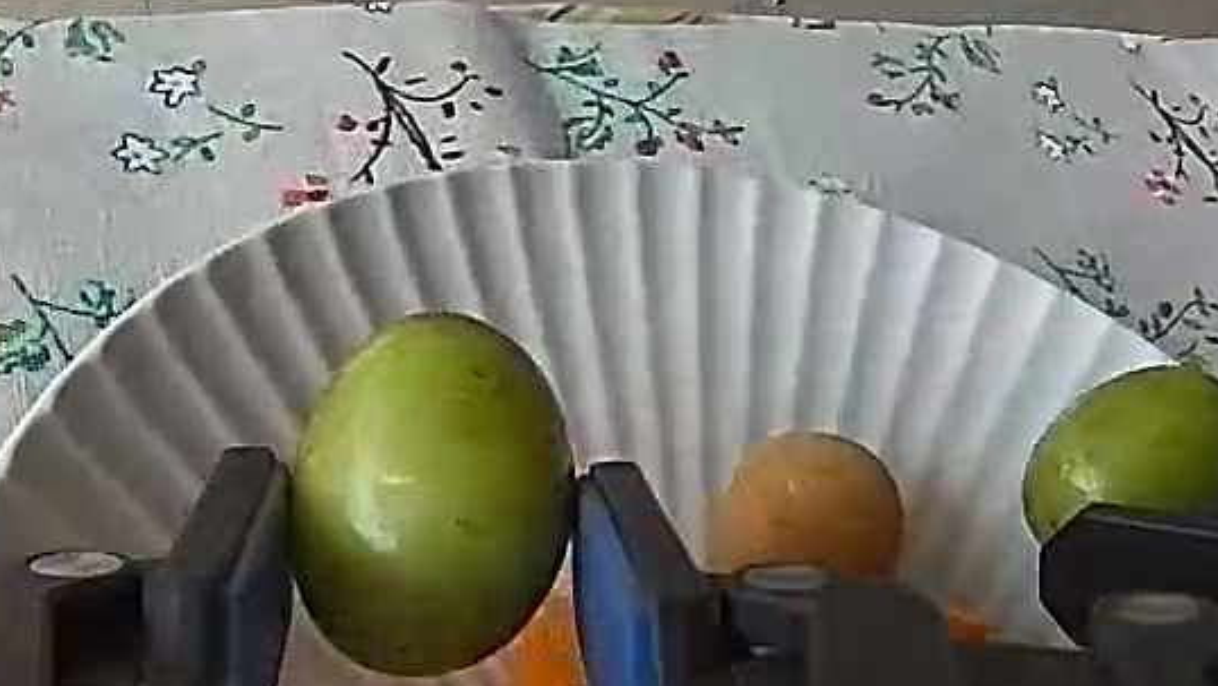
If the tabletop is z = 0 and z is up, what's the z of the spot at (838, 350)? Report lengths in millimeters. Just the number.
26
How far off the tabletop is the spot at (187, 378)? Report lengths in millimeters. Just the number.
35
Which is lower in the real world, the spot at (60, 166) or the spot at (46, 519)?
spot at (60, 166)
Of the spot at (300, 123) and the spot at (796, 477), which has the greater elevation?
spot at (796, 477)
